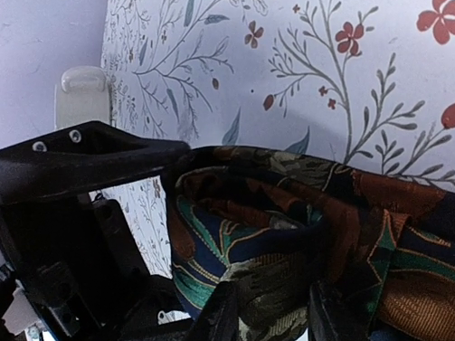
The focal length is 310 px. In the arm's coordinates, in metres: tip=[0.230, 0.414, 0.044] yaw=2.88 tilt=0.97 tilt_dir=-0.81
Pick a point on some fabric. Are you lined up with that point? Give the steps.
Fabric: pixel (443, 271)
Where the gripper would land if it went straight down: (273, 292)
Gap right in the image ≈ 0.048 m
Gap up in the image ≈ 0.014 m
Image right, in the arm's axes = (cos(yaw), sin(yaw)) = (cos(2.88), sin(2.88)) = (-0.966, 0.259)
Image up, in the arm's axes = (-sin(yaw), cos(yaw)) = (-0.259, -0.966)
Move = gap right × image right + gap up × image up = 0.048 × (-0.966, 0.259) + 0.014 × (-0.259, -0.966) = (-0.050, -0.001) m
Target = tip + move = (0.230, 0.414) + (-0.050, -0.001) = (0.180, 0.413) m
Length of the move = √((-0.050)² + (-0.001)²) = 0.050 m
Lined up (within 0.02 m)? 0.050 ≥ 0.02, so no
